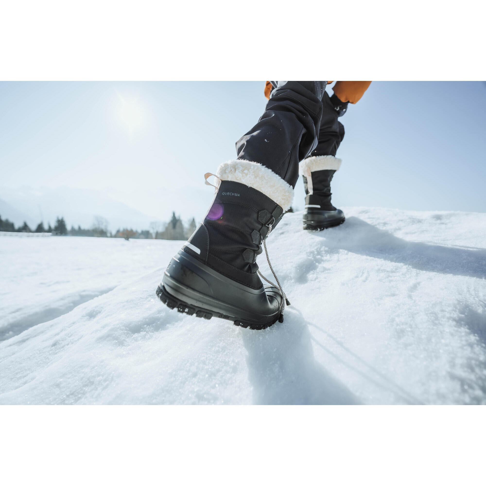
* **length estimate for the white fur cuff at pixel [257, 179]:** 154 millimeters
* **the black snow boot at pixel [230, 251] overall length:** 319 millimeters
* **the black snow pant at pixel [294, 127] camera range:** 558 millimeters
